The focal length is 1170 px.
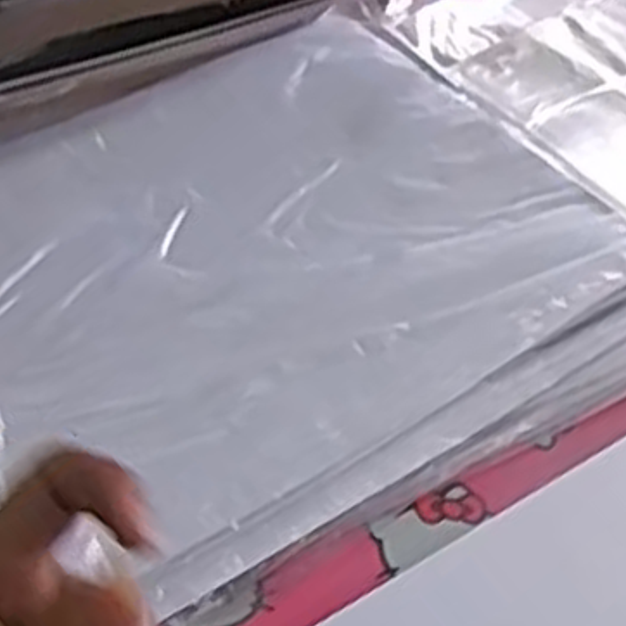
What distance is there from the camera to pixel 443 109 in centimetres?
95.9

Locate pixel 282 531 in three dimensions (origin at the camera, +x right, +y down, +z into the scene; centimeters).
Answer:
(-1.7, 12.6, 66.4)

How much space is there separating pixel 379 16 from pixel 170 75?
0.704 feet

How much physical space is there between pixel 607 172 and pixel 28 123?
1.518 ft

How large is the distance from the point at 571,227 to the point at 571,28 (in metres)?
0.342

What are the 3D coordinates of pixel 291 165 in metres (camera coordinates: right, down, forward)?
(-0.017, -0.112, 0.907)

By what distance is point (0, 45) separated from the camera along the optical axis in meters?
0.894

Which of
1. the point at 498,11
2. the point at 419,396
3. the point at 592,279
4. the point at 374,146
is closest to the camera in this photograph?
the point at 419,396

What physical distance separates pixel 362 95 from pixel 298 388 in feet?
1.079

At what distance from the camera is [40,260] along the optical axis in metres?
0.824

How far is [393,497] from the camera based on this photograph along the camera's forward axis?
2.306ft

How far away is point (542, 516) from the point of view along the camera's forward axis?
2.273 feet

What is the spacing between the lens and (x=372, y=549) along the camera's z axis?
690mm

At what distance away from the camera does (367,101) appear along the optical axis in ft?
3.162

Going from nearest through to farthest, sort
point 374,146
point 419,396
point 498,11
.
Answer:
1. point 419,396
2. point 374,146
3. point 498,11

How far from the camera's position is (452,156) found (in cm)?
92.0

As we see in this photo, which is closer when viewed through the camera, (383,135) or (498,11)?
(383,135)

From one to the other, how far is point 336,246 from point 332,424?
181 mm

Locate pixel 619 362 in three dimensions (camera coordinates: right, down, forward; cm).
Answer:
(20.7, 3.4, 78.9)

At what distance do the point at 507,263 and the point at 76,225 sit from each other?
309mm

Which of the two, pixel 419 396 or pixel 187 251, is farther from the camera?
pixel 187 251

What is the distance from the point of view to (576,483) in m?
0.713
